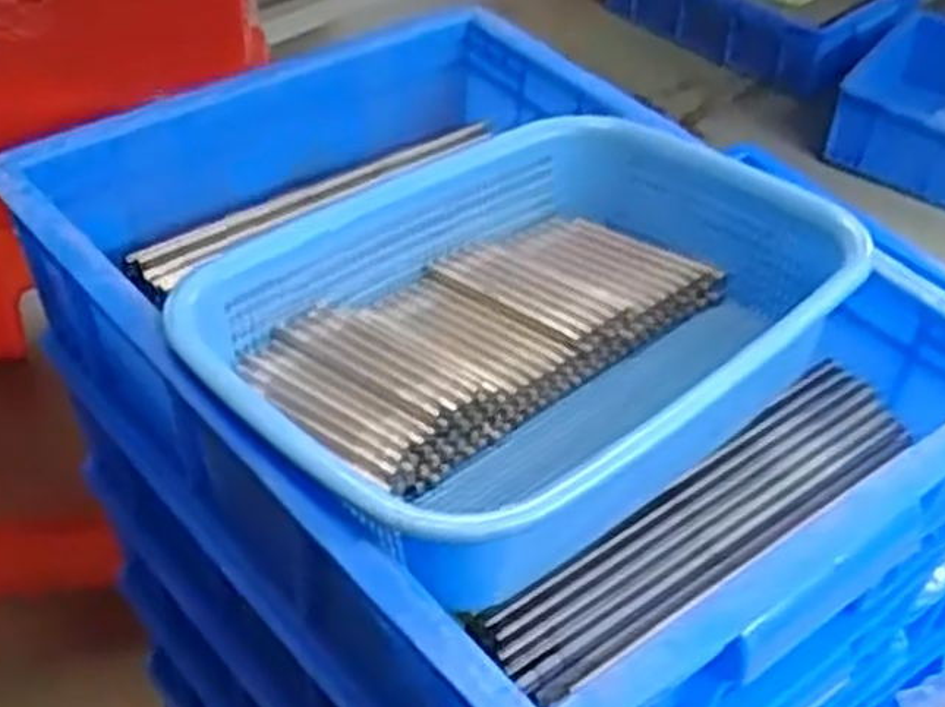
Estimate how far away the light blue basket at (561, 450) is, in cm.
52.4
